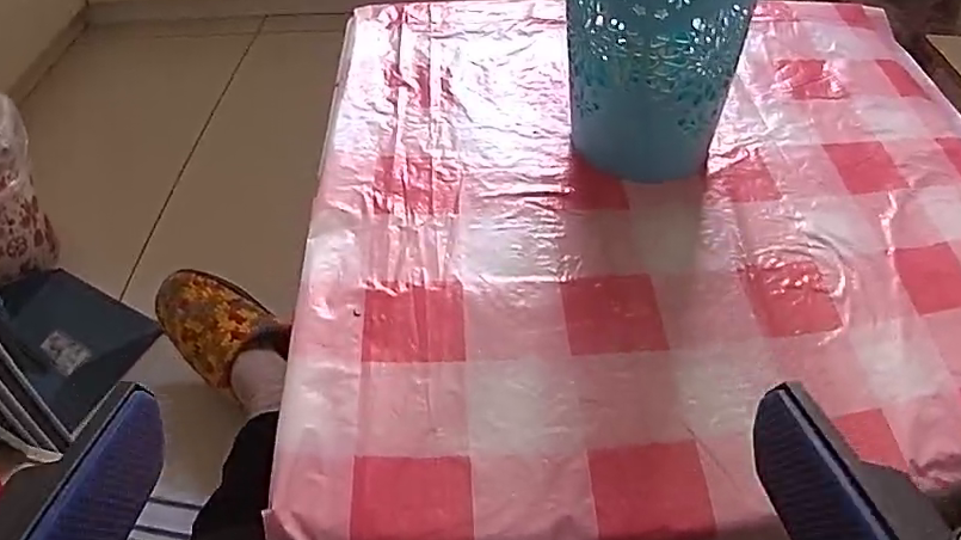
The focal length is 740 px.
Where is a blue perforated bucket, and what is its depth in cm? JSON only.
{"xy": [654, 44], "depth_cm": 40.8}
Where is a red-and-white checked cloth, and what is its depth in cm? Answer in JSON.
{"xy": [535, 353], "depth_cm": 37.9}
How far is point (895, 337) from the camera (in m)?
0.367
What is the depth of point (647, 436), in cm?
33.6
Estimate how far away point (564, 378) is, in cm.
36.5
